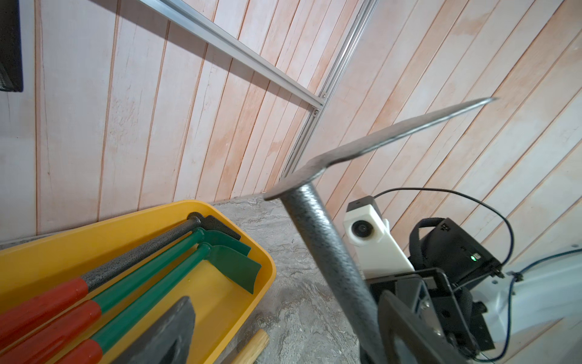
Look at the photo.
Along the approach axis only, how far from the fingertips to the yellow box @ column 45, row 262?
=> around 4.8 inches
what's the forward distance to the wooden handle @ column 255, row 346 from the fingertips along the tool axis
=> around 4.4 inches
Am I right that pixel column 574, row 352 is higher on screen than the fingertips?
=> no
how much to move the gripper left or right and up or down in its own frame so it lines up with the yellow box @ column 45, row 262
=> 11.6 inches left, then 4.0 inches down
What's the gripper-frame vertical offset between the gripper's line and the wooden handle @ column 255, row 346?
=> 10.2 inches down
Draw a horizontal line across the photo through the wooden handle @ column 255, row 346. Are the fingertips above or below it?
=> above
